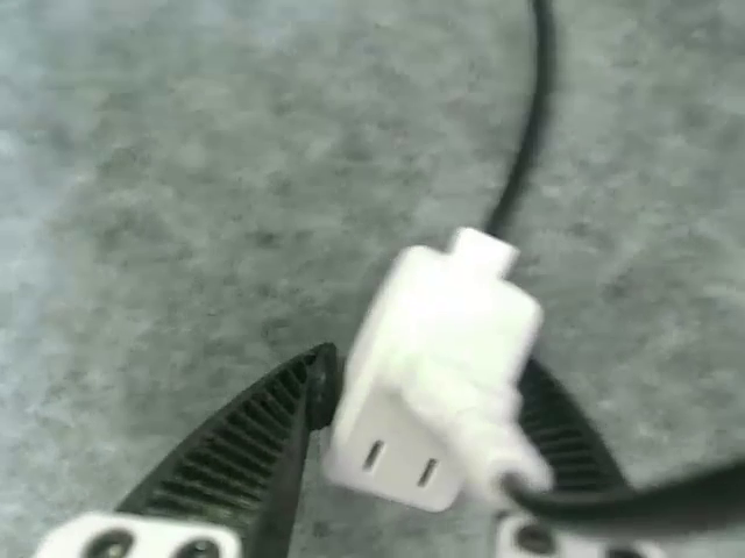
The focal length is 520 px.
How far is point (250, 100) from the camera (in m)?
0.11
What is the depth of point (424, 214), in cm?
11.4
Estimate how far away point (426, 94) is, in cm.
10.9
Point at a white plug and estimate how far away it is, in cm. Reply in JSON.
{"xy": [467, 348], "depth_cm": 9.2}
